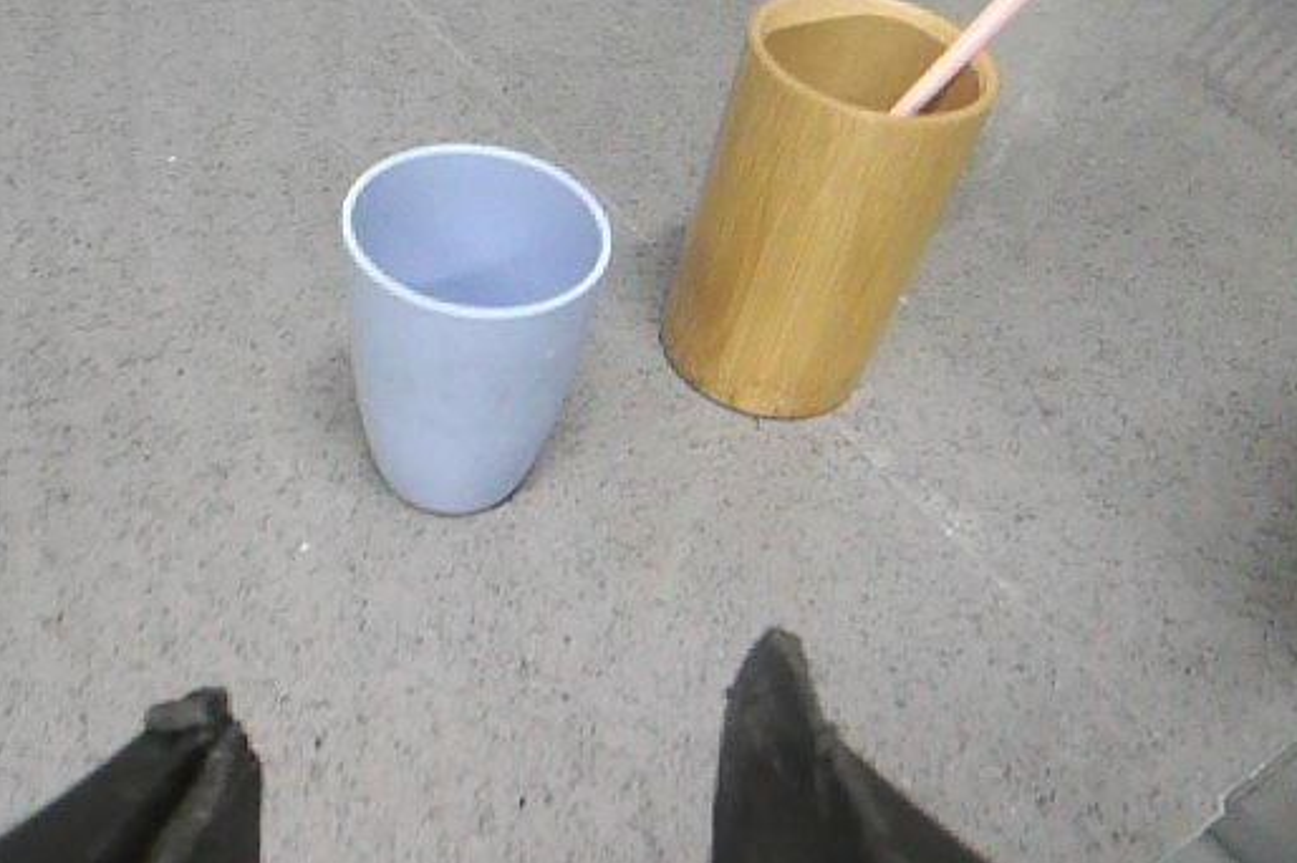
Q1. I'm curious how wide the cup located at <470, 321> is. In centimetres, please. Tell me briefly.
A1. In reality, the cup located at <470, 321> is 6.9 cm wide.

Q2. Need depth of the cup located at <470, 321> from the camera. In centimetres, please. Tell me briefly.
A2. The distance from the camera to the cup located at <470, 321> is 33.6 cm.

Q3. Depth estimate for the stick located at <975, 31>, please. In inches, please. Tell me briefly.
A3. The distance from the camera to the stick located at <975, 31> is 15.8 in.

